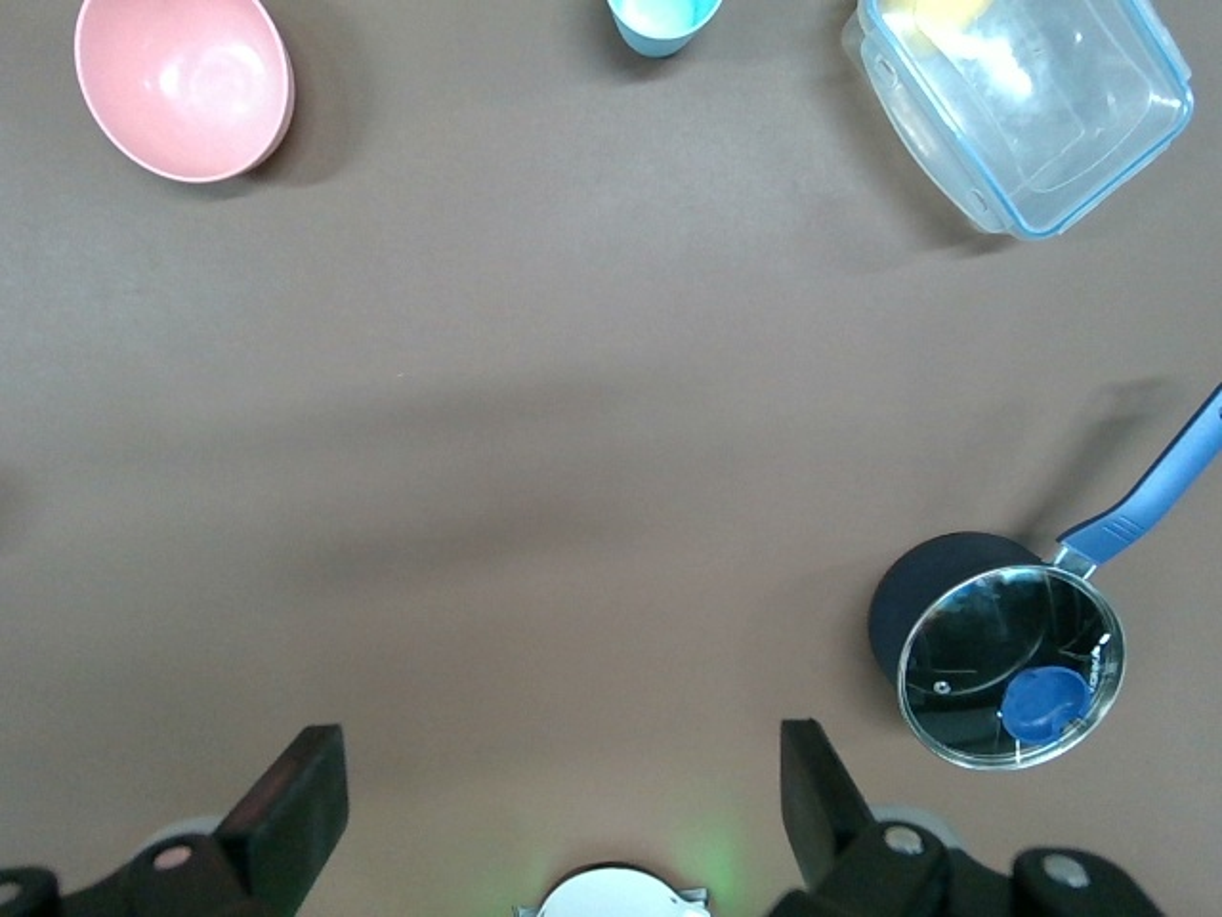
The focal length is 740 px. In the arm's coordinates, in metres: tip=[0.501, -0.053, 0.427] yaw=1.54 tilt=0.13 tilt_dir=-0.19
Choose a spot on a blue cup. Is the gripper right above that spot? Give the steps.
Blue cup: pixel (652, 37)
Where the gripper would land: (607, 403)
Error right in the picture ≈ 0.031 m
Error up in the picture ≈ 0.245 m
Picture right, in the arm's axes = (cos(yaw), sin(yaw)) = (cos(1.54), sin(1.54)) = (0.031, 1.000)
Picture up, in the arm's axes = (-sin(yaw), cos(yaw)) = (-1.000, 0.031)
Move = error right × picture right + error up × picture up = 0.031 × (0.031, 1.000) + 0.245 × (-1.000, 0.031) = (-0.244, 0.039) m
New position = tip + move = (0.501, -0.053) + (-0.244, 0.039) = (0.257, -0.014) m
Length of the move = √((-0.244)² + 0.039²) = 0.247 m
Lined up (within 0.02 m)? 0.247 ≥ 0.02, so no
